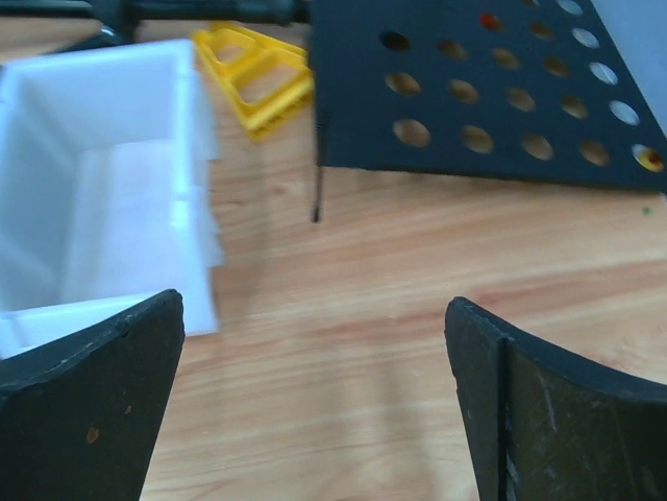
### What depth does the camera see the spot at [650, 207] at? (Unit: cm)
About 30.6 cm.

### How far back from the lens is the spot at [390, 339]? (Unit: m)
About 0.270 m.

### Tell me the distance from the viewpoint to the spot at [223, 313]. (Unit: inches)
About 11.0 in.

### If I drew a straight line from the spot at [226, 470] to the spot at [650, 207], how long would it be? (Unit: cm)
About 32.0 cm.

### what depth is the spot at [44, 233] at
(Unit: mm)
About 279 mm.

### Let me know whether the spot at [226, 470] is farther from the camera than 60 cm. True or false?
False.

